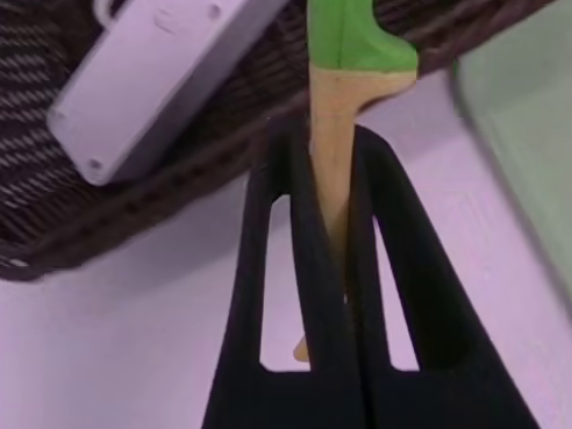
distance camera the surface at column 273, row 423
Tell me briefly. The distance between the lens and the surface at column 273, row 423 is 78 mm.
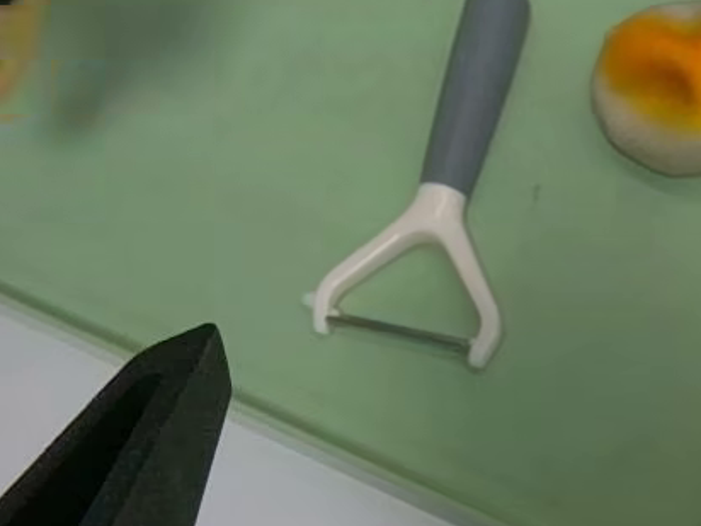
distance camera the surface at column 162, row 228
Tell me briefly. The distance between the lens and the surface at column 162, row 228 is 433 mm.
